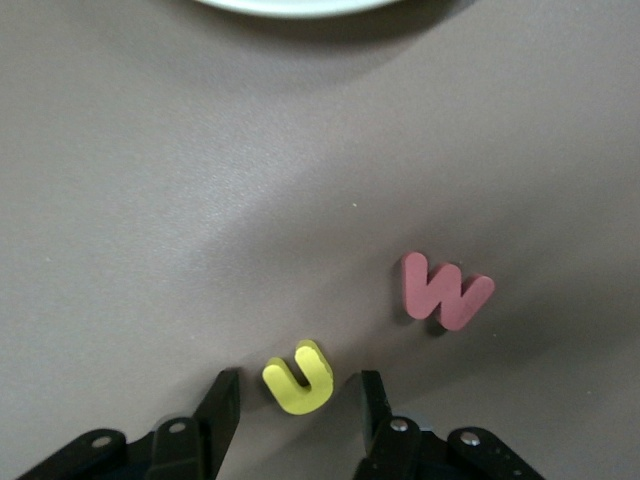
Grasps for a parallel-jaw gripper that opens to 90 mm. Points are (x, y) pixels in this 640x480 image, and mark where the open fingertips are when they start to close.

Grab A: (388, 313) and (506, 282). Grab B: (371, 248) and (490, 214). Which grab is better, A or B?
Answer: A

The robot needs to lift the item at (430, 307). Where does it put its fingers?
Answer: [[418, 346], [459, 236]]

